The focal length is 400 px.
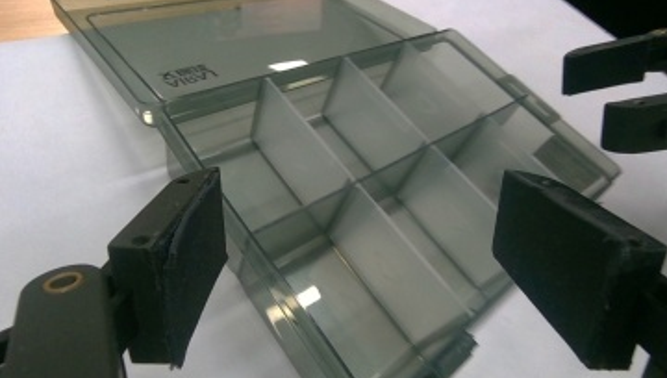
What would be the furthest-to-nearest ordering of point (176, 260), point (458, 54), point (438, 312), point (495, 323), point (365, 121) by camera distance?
1. point (458, 54)
2. point (365, 121)
3. point (495, 323)
4. point (438, 312)
5. point (176, 260)

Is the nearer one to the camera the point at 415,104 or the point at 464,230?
the point at 464,230

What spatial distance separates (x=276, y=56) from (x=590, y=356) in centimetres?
23.2

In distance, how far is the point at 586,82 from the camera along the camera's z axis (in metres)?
0.23

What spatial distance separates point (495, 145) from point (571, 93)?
0.06m

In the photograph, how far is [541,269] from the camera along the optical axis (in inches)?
3.33

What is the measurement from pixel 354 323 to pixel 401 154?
83mm

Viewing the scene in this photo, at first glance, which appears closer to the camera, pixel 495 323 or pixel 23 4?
pixel 495 323

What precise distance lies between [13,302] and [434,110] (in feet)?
0.70

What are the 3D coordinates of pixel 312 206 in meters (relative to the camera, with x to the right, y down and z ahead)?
(-0.008, 0.006, 0.148)

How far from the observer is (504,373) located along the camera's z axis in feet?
0.57

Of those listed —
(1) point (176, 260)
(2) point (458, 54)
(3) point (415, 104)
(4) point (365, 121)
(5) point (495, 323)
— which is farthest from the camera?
(2) point (458, 54)

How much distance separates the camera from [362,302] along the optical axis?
0.17 m

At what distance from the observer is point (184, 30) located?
24.5cm

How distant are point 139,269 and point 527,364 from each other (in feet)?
0.58

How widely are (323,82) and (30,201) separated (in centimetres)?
14.3

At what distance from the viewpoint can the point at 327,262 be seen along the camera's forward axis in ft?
0.59

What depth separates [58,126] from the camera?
0.18m

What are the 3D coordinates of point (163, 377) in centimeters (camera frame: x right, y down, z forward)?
(-5.9, 6.5, 13.6)

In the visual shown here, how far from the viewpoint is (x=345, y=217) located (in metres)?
0.17

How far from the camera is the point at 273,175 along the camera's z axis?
198 mm

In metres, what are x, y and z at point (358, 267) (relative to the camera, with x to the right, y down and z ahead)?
(0.011, 0.034, 0.176)

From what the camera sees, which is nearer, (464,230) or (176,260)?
(176,260)
